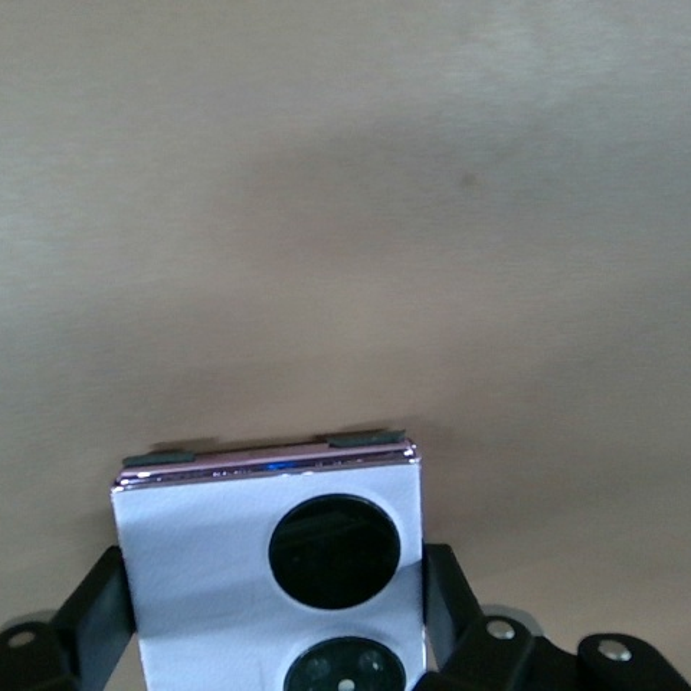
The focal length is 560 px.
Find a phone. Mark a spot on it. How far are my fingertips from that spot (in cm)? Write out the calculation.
Where the fingertips would meet: pixel (281, 562), depth ≈ 16.4 cm
Phone: pixel (272, 557), depth ≈ 13.6 cm
Forward = object depth - fingertip depth = 13.6 - 16.4 = -2.8 cm
Right of the fingertips ≈ 0.0 cm
Down from the fingertips ≈ -1.2 cm
Straight-line distance = √(forward² + right² + down²) = √((-2.8)² + 0.0² + (-1.2)²) = 3.0 cm
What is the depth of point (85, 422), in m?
0.138
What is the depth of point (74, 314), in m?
0.132
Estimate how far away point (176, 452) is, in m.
0.140
